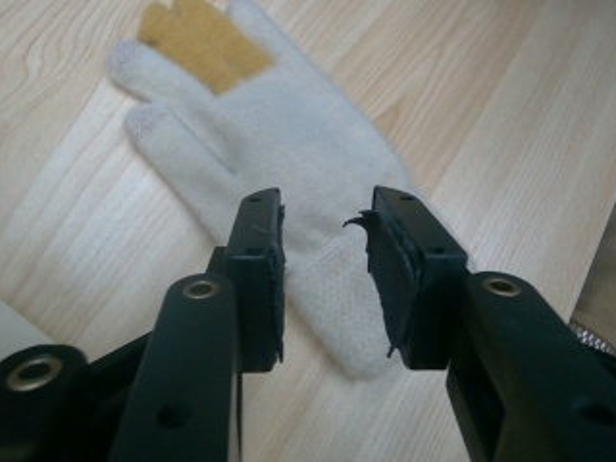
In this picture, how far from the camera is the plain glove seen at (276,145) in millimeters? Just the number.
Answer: 171
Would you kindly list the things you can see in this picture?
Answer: A glove, black gripper jaws, a wood-grain surface
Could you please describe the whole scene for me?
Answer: A light grey fabric glove with a mustard-yellow section across some of its fingers lies on a pale wood-grain surface. Two black gripper jaws with worn, ragged inner edges reach in from the bottom of the view. Part of a plain whitish object shows at the lower left edge.
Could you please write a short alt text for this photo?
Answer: A black gripper is held above a light grey glove with a mustard-yellow section, lying on a pale wood-grain surface.
